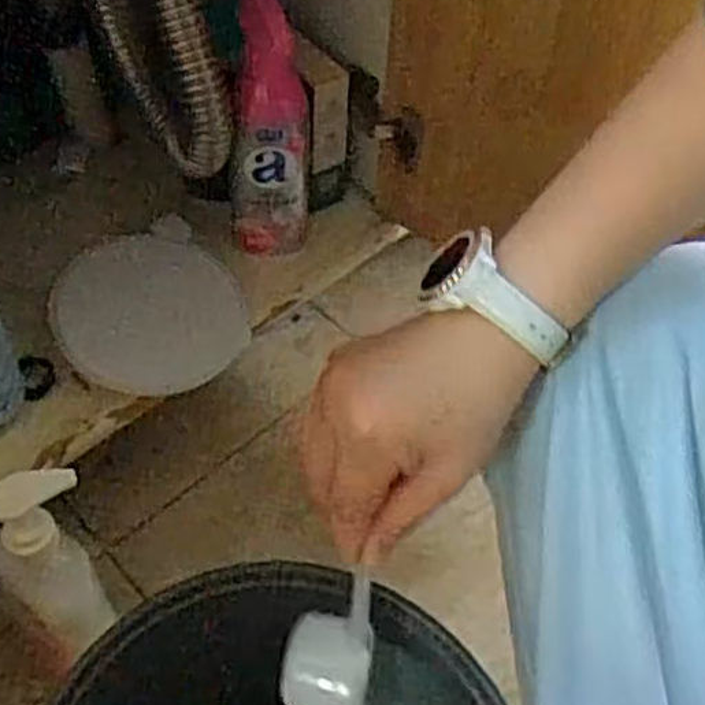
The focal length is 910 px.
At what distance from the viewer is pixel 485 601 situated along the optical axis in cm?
75.0

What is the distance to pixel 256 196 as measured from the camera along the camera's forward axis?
709mm

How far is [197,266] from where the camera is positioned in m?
0.751

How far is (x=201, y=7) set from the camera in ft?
1.929

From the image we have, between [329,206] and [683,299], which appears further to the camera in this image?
[329,206]

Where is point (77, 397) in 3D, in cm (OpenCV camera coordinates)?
(-20.0, 3.2, 66.1)

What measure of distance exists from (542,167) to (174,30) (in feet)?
0.913

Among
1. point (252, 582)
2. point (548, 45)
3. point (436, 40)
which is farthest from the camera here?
point (436, 40)

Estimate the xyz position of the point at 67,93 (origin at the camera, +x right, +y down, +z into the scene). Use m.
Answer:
(-0.248, -0.225, 0.760)

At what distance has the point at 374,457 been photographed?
1.189ft

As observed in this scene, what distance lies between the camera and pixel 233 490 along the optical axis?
78.8cm

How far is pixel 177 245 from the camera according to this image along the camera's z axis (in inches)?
29.00

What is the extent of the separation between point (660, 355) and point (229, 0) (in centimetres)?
37.8

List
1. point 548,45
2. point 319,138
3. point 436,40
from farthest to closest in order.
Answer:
point 319,138 → point 436,40 → point 548,45

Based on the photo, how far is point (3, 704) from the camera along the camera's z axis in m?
0.679

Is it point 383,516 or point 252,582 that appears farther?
point 252,582

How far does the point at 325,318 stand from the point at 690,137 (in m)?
0.549

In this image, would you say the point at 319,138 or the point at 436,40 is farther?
the point at 319,138

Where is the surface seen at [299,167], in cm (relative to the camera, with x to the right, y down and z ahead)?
(-4.2, -14.4, 69.5)

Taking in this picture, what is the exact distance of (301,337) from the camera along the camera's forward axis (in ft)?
2.870

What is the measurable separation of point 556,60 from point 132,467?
47.0 centimetres

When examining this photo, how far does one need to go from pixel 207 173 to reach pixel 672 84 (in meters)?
0.388

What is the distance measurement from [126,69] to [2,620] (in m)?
0.426
